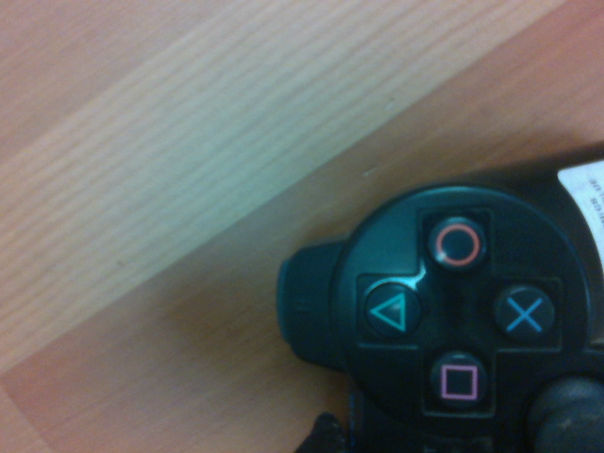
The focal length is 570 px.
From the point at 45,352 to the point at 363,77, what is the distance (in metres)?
0.102

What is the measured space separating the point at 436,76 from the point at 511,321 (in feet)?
0.208

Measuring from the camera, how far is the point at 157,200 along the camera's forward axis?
13.9cm

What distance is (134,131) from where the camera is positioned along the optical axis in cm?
13.7

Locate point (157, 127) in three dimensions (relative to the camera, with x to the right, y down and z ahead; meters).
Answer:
(-0.035, -0.022, 0.137)

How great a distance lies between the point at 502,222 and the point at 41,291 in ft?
0.353

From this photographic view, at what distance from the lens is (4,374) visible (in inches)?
5.58

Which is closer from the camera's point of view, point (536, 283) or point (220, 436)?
point (536, 283)

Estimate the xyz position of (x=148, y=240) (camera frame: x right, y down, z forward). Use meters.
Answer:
(-0.038, 0.005, 0.139)

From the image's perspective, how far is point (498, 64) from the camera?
134 millimetres

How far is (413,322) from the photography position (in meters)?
0.102

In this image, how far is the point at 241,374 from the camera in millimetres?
141

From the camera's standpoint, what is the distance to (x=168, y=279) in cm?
14.0

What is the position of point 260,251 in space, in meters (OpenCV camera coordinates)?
(-0.010, 0.007, 0.139)

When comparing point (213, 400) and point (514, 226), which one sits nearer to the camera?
point (514, 226)

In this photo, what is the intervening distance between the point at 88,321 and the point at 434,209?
0.293ft

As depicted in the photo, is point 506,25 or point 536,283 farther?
point 506,25

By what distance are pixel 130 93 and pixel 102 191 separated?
2.4cm

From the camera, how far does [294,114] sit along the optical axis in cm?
13.6

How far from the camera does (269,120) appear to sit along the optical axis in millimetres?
136
